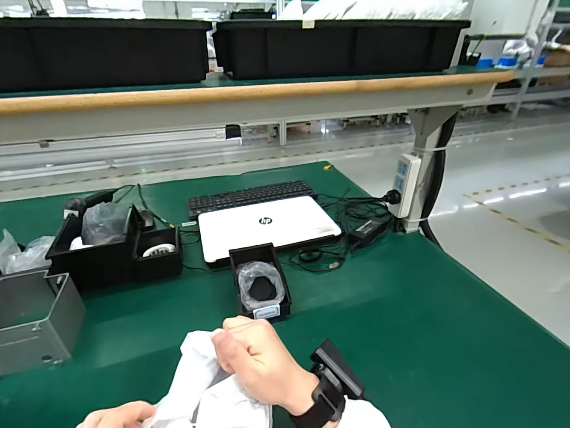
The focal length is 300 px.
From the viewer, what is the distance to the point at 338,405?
0.312 metres

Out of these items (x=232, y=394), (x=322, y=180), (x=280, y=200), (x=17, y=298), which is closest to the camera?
(x=232, y=394)

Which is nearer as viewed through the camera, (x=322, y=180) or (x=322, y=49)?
(x=322, y=49)

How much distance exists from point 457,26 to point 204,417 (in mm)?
667

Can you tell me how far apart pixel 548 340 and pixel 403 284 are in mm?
251

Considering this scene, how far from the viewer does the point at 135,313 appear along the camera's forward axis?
2.105 feet

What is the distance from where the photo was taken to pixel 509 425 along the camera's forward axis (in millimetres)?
431

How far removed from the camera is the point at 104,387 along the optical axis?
51.7cm

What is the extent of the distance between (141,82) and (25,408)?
0.548 metres

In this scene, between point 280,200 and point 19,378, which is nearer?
point 19,378

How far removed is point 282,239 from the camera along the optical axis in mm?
801

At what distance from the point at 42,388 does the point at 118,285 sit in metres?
0.235

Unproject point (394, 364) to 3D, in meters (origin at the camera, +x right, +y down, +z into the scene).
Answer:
(0.187, 0.256, 0.507)

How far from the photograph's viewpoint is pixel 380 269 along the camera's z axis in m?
0.692

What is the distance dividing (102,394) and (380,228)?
0.706 meters

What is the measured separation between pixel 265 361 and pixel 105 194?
0.948 meters

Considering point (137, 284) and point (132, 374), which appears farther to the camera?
point (137, 284)

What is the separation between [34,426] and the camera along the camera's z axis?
17.70 inches

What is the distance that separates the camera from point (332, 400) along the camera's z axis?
0.311m

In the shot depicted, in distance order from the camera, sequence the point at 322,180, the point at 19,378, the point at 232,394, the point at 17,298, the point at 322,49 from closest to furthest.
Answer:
the point at 232,394, the point at 322,49, the point at 19,378, the point at 17,298, the point at 322,180

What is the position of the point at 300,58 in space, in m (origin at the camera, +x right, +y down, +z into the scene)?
(0.024, -0.247, 0.471)

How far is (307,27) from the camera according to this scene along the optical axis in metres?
0.444

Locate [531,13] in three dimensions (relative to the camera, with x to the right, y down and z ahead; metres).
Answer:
(0.446, -0.363, 0.538)
